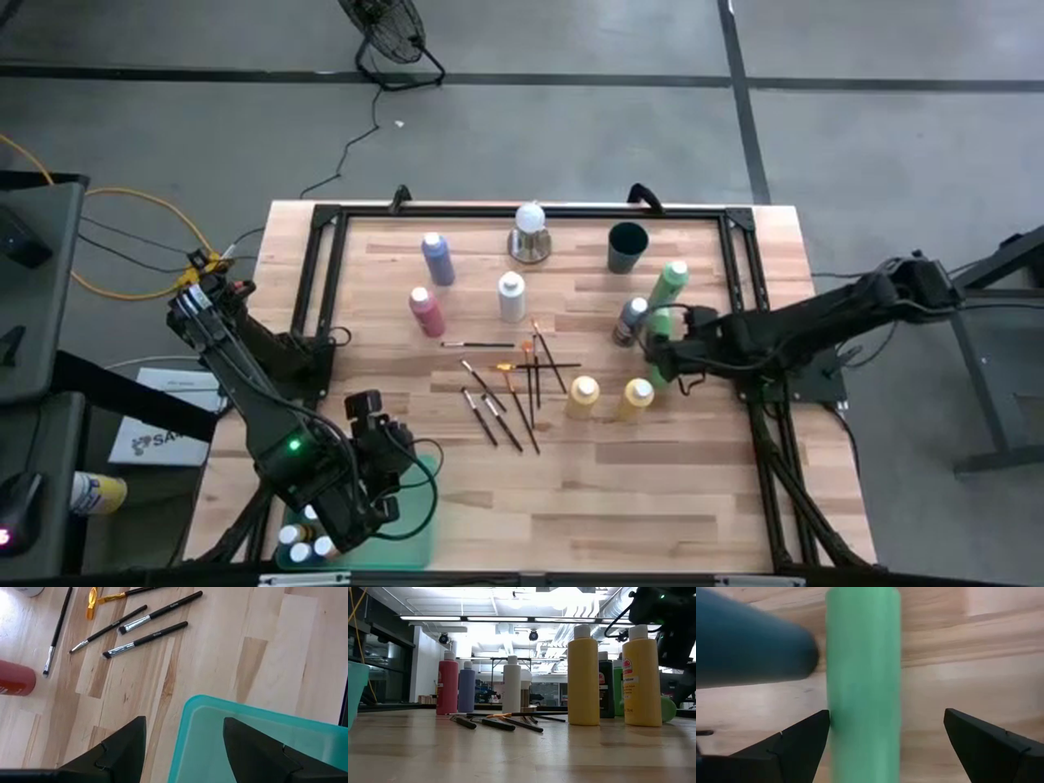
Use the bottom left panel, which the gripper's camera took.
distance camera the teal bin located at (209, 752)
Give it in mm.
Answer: roughly 282 millimeters
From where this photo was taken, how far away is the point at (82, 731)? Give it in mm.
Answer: roughly 307 millimeters
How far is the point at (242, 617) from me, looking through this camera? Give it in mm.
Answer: roughly 302 millimeters
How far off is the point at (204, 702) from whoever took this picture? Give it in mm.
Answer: roughly 291 millimeters
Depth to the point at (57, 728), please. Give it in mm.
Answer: roughly 312 millimeters
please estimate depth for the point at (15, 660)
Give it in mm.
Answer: roughly 336 millimeters
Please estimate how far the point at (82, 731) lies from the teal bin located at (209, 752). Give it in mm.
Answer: roughly 188 millimeters
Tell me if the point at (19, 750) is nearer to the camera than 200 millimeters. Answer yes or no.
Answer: no
